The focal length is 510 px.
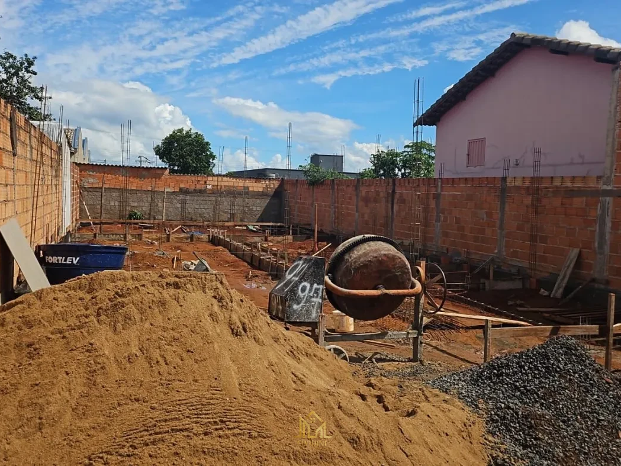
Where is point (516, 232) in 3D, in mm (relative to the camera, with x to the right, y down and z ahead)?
(4421, -12, 10940)

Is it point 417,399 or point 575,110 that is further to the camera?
point 575,110

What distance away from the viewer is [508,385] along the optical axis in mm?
4670

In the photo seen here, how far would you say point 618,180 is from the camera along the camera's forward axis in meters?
8.87

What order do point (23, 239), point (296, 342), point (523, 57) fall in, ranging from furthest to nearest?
point (523, 57) > point (23, 239) > point (296, 342)

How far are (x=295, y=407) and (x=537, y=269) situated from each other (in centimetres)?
878

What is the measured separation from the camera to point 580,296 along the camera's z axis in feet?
30.5

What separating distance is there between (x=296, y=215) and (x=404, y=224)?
949 centimetres

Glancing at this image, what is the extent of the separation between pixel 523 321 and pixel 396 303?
3.77 meters

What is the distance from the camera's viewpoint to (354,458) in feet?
9.43

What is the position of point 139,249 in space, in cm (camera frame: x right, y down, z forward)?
(-507, 49, 1515)

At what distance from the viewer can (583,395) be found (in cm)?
467

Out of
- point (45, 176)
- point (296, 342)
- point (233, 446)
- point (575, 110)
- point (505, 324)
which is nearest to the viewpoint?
point (233, 446)

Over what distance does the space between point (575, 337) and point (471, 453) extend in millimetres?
4125

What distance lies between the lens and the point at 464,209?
12528 millimetres

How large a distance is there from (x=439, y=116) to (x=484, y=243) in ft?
26.9

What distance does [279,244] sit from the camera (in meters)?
18.3

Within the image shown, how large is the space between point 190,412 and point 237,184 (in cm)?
2337

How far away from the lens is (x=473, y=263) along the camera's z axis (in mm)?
12254

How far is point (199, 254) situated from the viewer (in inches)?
600

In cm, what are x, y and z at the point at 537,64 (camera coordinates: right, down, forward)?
(625, -463, 1401)

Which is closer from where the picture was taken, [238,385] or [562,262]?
[238,385]

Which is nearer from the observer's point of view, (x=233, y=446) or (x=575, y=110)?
(x=233, y=446)
